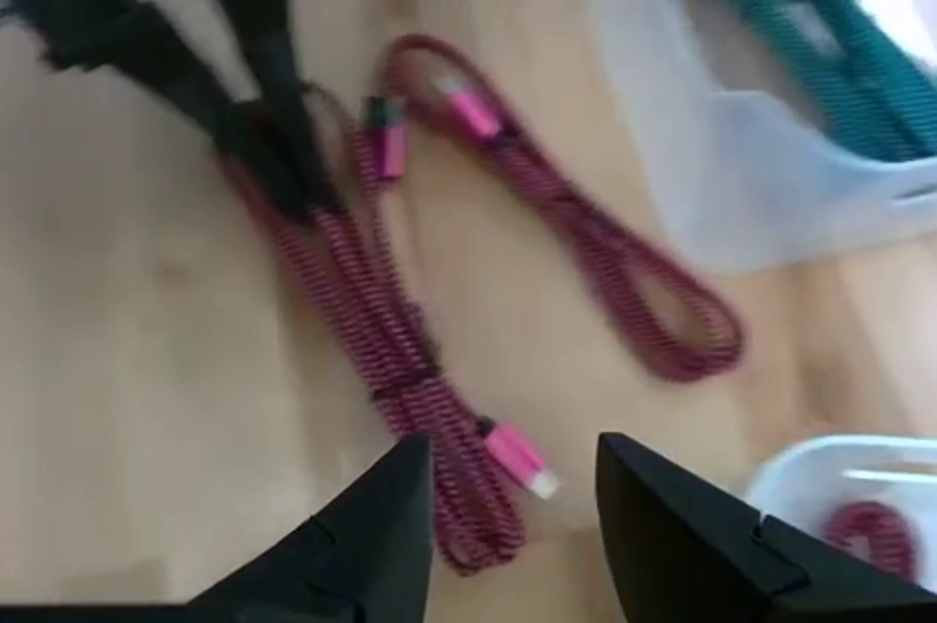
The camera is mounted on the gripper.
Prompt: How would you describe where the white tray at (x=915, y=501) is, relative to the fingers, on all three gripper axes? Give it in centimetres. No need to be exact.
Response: 12 cm right, 5 cm down and 7 cm forward.

